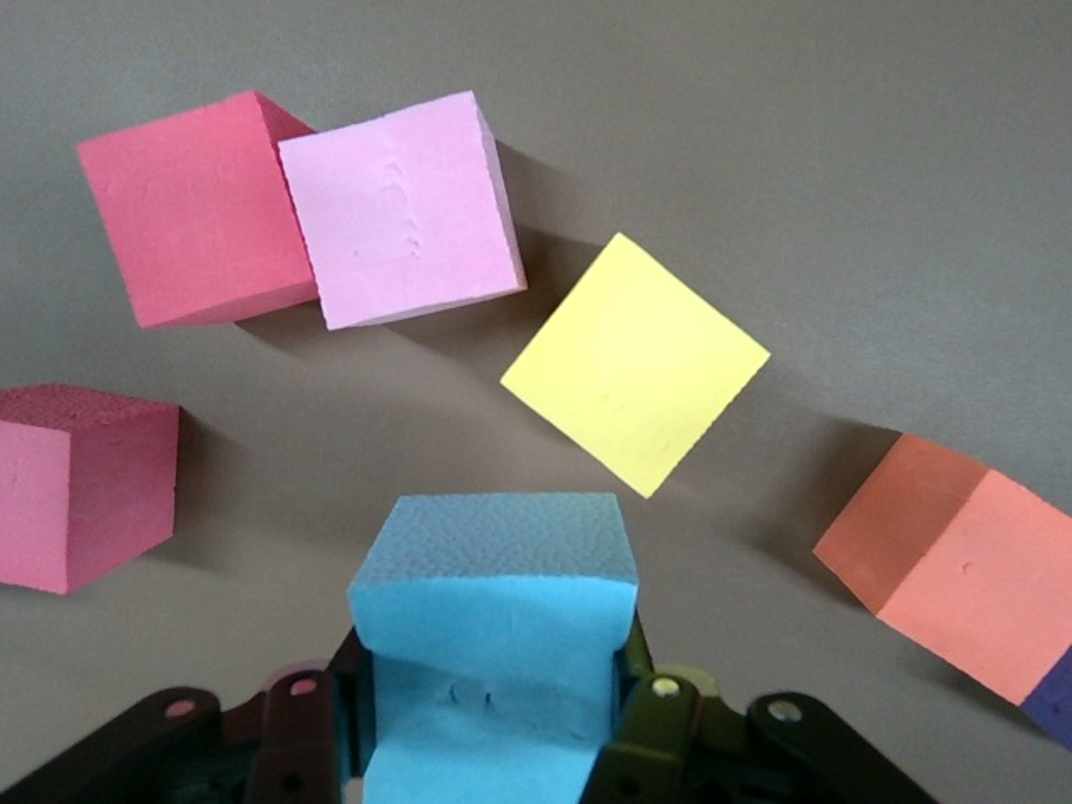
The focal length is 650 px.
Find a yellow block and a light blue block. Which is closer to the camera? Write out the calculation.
Yellow block: pixel (637, 364), depth ≈ 20.4 cm
Light blue block: pixel (494, 570), depth ≈ 12.8 cm
Comparison: 12.8 < 20.4
Closer to the camera: light blue block
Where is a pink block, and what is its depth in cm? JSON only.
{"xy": [404, 210], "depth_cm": 20.0}
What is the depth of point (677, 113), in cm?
24.8
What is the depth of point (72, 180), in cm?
26.3
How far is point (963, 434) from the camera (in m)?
0.264
